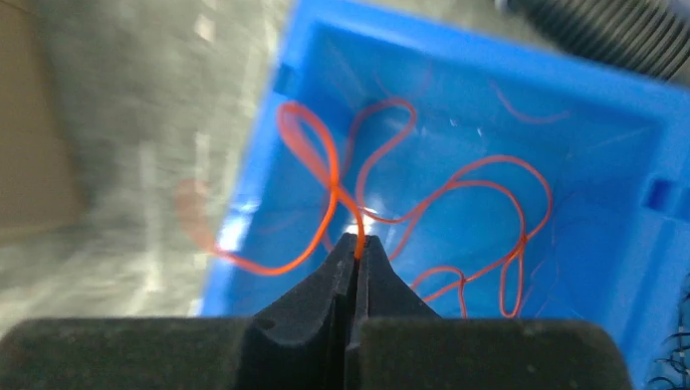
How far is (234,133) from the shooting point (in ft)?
0.954

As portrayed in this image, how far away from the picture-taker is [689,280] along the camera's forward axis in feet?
0.738

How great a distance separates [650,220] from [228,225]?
0.153 m

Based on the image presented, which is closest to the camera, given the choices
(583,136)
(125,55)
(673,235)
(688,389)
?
(673,235)

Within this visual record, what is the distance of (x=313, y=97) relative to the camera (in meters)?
0.186

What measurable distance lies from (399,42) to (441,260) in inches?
5.69

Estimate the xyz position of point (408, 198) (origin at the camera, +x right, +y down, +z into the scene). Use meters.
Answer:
(0.039, 0.002, 0.262)

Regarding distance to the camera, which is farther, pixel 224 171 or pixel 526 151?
pixel 224 171

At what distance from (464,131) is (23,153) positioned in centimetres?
26.3

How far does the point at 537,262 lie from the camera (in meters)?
0.246

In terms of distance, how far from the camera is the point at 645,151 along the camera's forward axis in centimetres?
14.8

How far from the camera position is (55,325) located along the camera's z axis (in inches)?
1.37

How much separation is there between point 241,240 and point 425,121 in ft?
0.454

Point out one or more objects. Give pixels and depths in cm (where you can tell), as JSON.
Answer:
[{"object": "red wire", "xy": [330, 180]}, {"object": "blue bin", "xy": [583, 120], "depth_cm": 17.0}]

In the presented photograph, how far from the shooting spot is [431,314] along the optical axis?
0.079 meters

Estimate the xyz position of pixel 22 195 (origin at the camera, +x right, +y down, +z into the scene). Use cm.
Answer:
(-18.4, 0.0, 25.9)

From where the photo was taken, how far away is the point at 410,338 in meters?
0.032

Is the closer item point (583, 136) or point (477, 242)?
point (583, 136)
